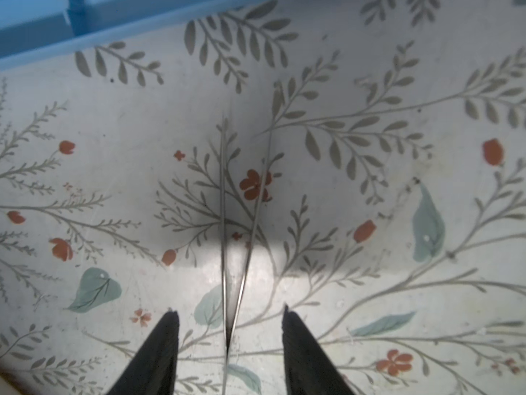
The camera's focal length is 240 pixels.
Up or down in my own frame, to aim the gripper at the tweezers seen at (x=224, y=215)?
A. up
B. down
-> A
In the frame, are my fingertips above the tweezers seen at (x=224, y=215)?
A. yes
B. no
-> B
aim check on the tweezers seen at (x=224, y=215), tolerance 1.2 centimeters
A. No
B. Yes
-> A
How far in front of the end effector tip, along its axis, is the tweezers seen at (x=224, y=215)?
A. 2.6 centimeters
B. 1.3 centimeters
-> A
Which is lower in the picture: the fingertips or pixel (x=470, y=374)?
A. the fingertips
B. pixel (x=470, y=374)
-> B
